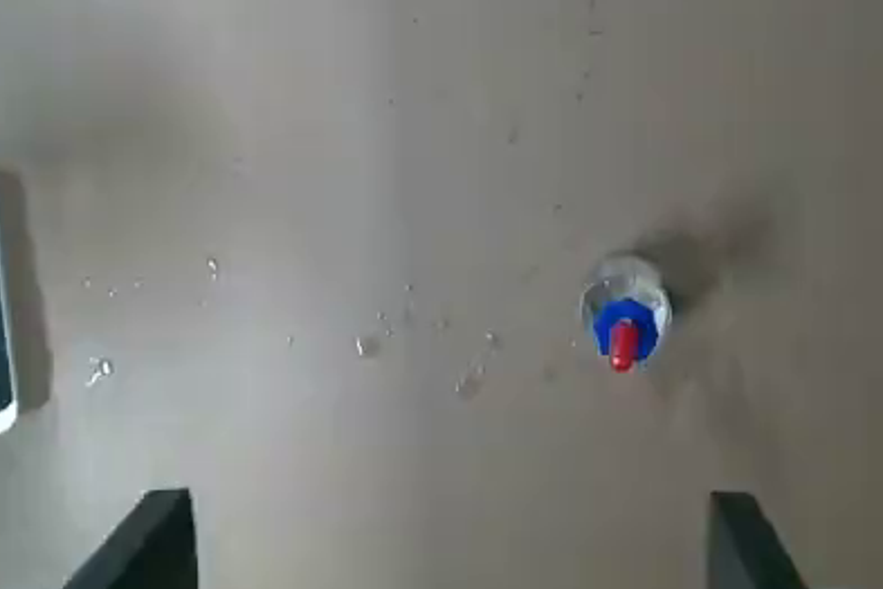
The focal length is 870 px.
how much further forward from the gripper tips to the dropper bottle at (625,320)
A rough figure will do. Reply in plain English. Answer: 315 mm in the pointing direction.
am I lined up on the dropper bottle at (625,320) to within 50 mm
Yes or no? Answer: No
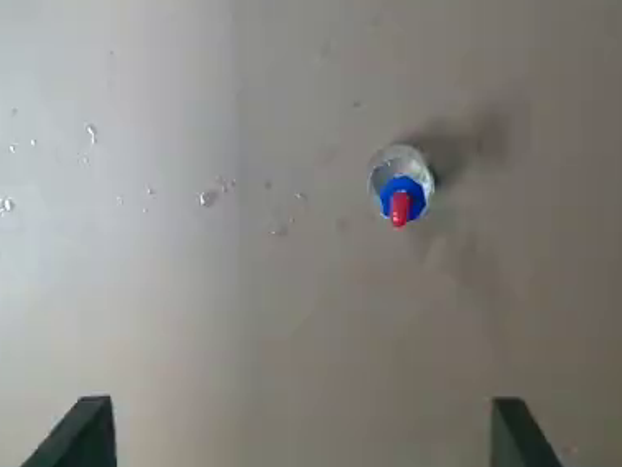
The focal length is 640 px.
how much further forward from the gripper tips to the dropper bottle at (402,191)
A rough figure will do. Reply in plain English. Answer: 326 mm in the pointing direction.
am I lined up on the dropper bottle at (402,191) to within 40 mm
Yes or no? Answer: No
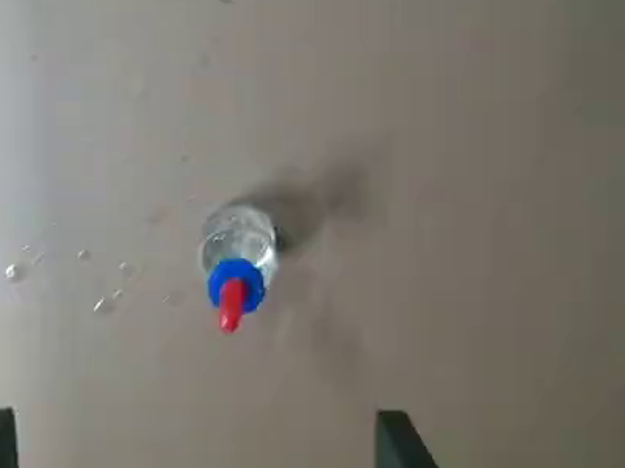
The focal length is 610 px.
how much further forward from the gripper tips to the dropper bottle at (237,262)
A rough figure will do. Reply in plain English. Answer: 215 mm in the pointing direction.
